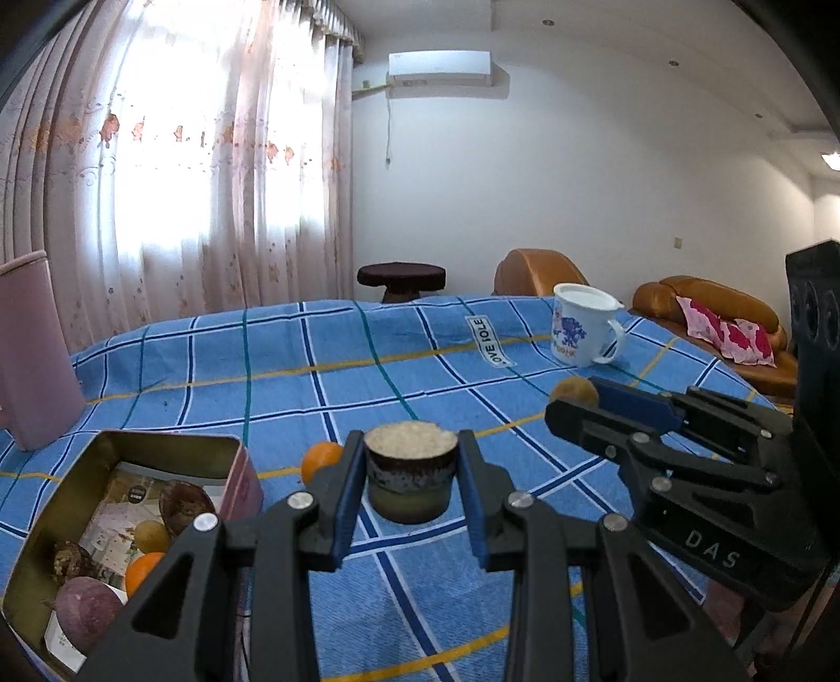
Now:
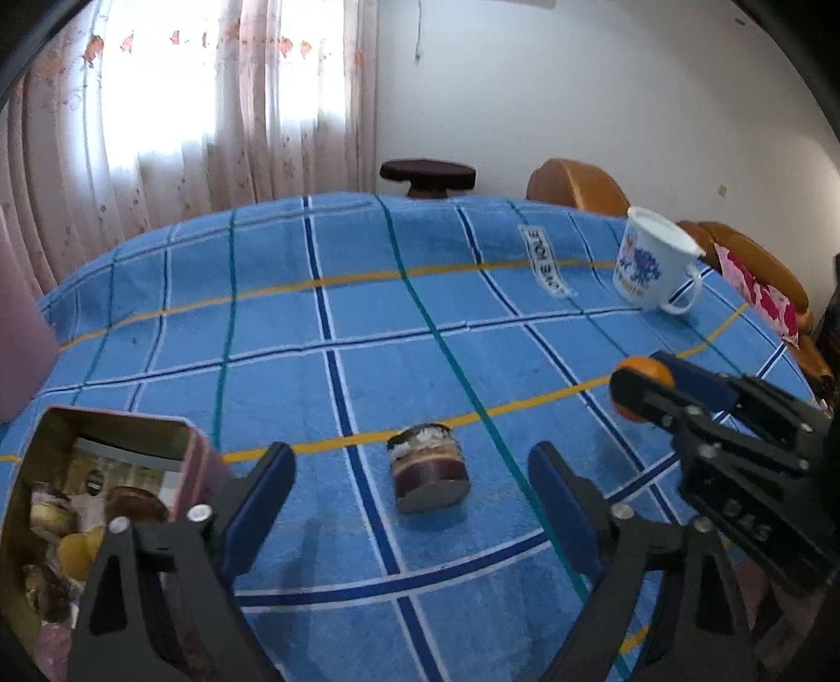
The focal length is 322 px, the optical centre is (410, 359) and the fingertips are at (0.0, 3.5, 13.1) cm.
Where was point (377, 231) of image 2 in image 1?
[355, 329]
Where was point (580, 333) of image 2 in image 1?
[516, 390]
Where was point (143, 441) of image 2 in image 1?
[184, 463]
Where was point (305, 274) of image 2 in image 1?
[303, 362]
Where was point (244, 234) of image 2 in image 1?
[254, 328]
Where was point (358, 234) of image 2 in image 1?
[341, 331]
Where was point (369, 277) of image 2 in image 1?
[351, 364]
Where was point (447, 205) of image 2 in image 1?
[409, 306]
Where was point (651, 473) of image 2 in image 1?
[571, 473]
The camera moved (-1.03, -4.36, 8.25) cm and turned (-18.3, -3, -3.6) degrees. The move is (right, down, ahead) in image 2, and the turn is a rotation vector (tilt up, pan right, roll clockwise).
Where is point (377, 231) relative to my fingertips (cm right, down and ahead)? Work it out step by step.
In image 1: (355, 329)
Lens distortion: too large to triangulate
Depth by eye ≈ 28.2 cm
Right of the camera ≈ -3.1 cm
Down from the camera ≈ -11.9 cm
Offset = (right, down, depth) - fingertips = (-3.1, -11.9, 28.2) - (0.0, 3.5, 13.1) = (-3.1, -15.4, 15.1) cm
If I closed now, would that point be between the fingertips? no
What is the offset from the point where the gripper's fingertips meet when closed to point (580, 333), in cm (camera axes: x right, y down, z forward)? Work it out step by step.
In image 1: (516, 390)
Lens distortion: too large to triangulate
Depth by eye ≈ 24.5 cm
Right of the camera ≈ 14.4 cm
Down from the camera ≈ -2.2 cm
Offset = (right, down, depth) - fingertips = (14.4, -2.2, 24.5) - (0.0, 3.5, 13.1) = (14.4, -5.7, 11.4) cm
If I closed now, would that point be between the fingertips? no
